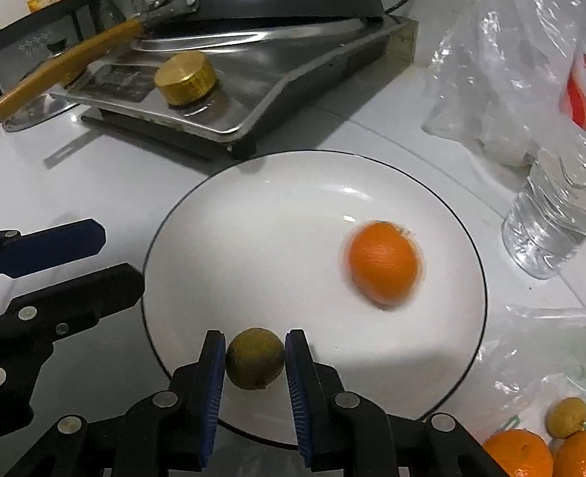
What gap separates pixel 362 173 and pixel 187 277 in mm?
126

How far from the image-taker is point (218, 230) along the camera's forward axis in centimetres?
18.8

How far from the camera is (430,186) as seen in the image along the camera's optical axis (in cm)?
23.9

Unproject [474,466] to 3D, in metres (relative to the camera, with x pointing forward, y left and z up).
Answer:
(0.051, -0.044, -0.051)

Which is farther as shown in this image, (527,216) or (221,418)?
(527,216)

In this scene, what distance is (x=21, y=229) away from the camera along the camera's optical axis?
21.5cm

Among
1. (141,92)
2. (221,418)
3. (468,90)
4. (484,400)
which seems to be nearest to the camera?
(221,418)

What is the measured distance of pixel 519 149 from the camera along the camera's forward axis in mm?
232

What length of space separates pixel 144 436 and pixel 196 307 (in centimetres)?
10.0

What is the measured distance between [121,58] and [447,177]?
0.337 meters

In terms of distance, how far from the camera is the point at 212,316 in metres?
0.157

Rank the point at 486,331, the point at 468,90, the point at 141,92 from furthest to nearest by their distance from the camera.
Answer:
the point at 468,90
the point at 141,92
the point at 486,331

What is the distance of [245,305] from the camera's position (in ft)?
0.541

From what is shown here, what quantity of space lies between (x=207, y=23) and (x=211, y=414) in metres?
0.332

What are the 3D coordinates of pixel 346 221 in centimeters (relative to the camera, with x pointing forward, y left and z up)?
(20.2, -3.4, 1.1)

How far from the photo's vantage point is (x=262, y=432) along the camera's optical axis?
0.339 ft

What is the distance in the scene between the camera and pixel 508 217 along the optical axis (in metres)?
0.197

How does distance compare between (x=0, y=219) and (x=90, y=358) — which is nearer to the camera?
(x=90, y=358)

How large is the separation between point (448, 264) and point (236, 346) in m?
0.119

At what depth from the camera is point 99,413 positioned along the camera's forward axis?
0.125m

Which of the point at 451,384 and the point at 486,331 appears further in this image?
the point at 486,331

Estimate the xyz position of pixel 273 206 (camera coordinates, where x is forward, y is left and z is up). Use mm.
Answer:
(204, 12, 21)

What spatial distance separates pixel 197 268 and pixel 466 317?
0.478 ft
